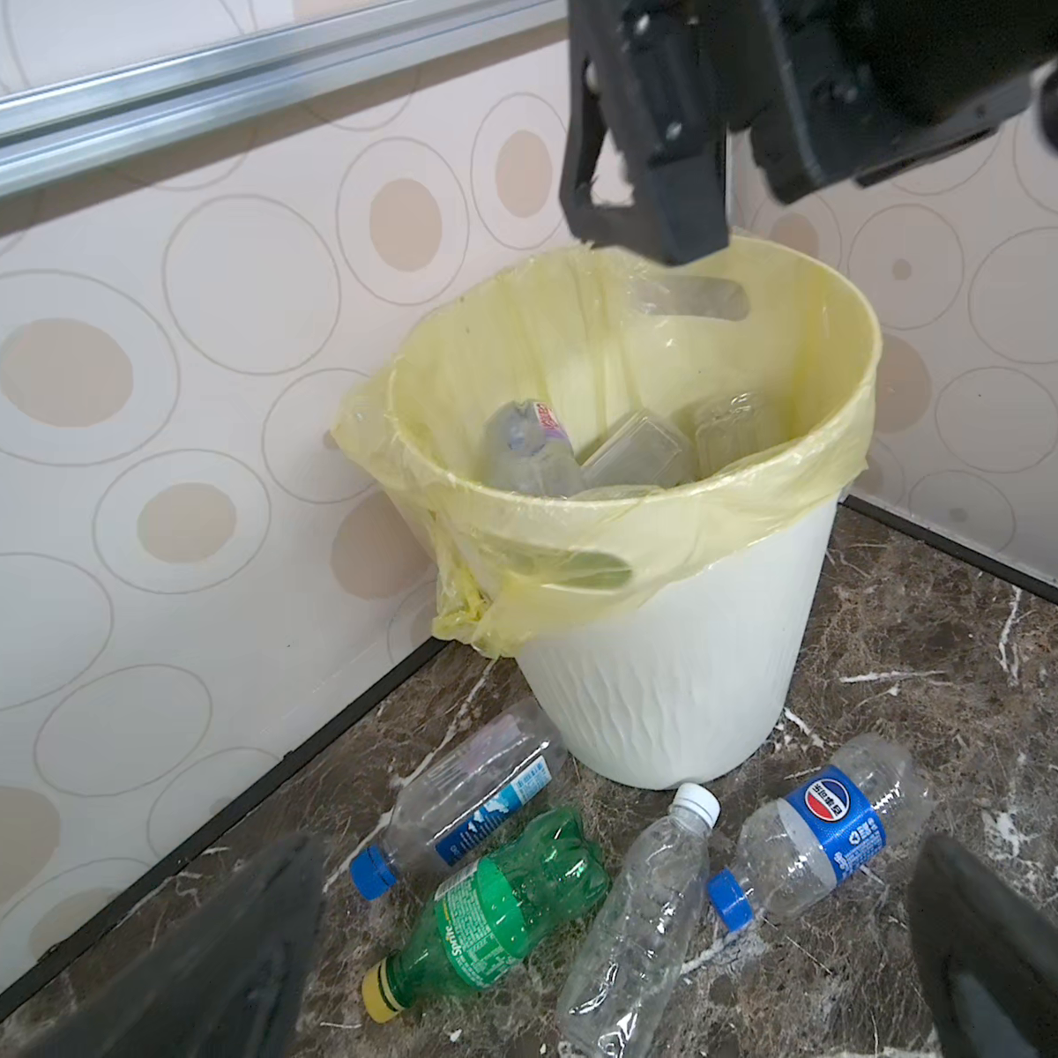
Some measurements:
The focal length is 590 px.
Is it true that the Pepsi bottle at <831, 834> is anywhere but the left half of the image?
yes
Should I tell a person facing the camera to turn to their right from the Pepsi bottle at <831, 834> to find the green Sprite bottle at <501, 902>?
yes
